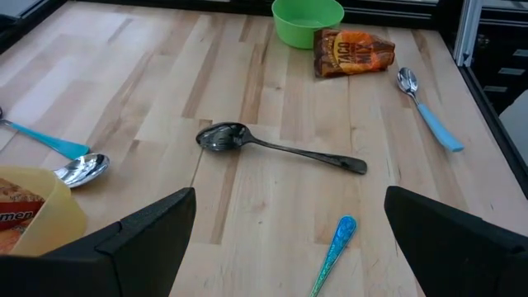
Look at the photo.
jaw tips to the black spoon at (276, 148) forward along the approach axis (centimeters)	20
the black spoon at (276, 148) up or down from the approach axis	down
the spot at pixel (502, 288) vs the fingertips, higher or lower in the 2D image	lower
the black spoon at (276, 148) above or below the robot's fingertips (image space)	above
